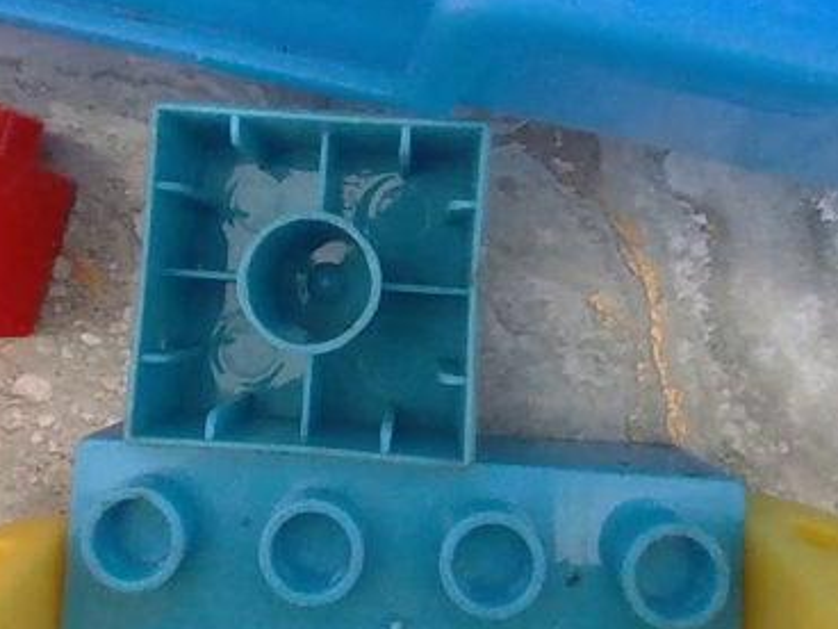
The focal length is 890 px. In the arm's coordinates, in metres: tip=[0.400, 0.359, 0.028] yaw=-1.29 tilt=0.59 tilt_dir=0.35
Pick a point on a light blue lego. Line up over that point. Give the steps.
Light blue lego: at (533, 598)
Spot straight below the gripper: (393, 547)
Offset right in the image ≈ 0.013 m
Offset up in the image ≈ -0.001 m
Image right, in the arm's axes = (cos(yaw), sin(yaw)) = (cos(-1.29), sin(-1.29)) = (0.277, -0.961)
Image up, in the arm's axes = (-sin(yaw), cos(yaw)) = (0.961, 0.277)
Move = offset right * image right + offset up * image up = 0.013 * (0.277, -0.961) + (-0.001) * (0.961, 0.277) = (0.003, -0.013) m
New position = tip + move = (0.400, 0.359) + (0.003, -0.013) = (0.403, 0.346) m
Distance to move = sqrt(0.003^2 + (-0.013)^2) = 0.013 m
Already lined up (within 0.02 m)? 0.013 < 0.02, so yes
